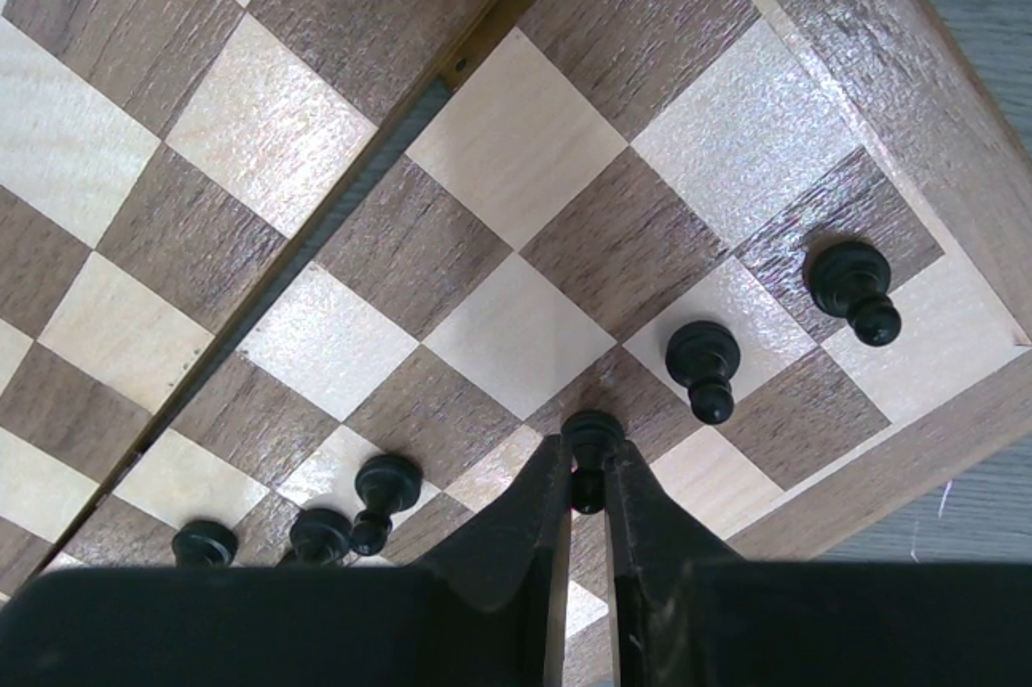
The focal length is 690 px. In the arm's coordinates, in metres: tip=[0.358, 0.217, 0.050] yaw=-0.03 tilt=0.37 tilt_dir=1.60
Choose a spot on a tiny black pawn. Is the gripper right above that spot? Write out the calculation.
Tiny black pawn: pixel (590, 439)
Going straight down, the gripper lands at: (587, 420)
Offset right in the image ≈ 0.001 m
Offset up in the image ≈ -0.001 m
Image right, in the arm's axes = (cos(yaw), sin(yaw)) = (cos(-0.03), sin(-0.03)) = (1.000, -0.030)
Image up, in the arm's axes = (-sin(yaw), cos(yaw)) = (0.030, 1.000)
Move = offset right × image right + offset up × image up = 0.001 × (1.000, -0.030) + (-0.001) × (0.030, 1.000) = (0.001, -0.001) m
Target = tip + move = (0.358, 0.217) + (0.001, -0.001) = (0.359, 0.216) m
Length of the move = √(0.001² + (-0.001)²) = 0.001 m
Lined up (within 0.02 m)? 0.001 < 0.02, so yes
